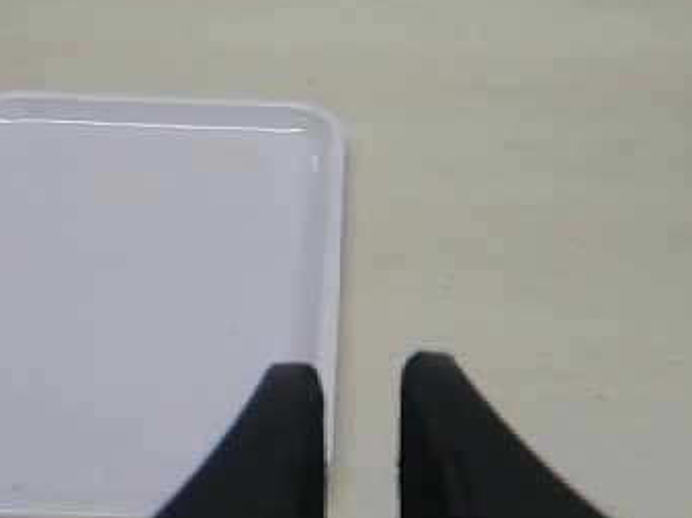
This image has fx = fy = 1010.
Question: How long would a straight line from the point at (x=146, y=97) to the point at (x=547, y=492) be (centimetres)?
Answer: 47.2 centimetres

Question: What is the depth value of the point at (x=330, y=236) (centimetres)?
Answer: 44.3 centimetres

Question: Is the point at (x=330, y=435) nearer the camera than the point at (x=146, y=97) is? Reply YES or NO.
Answer: YES

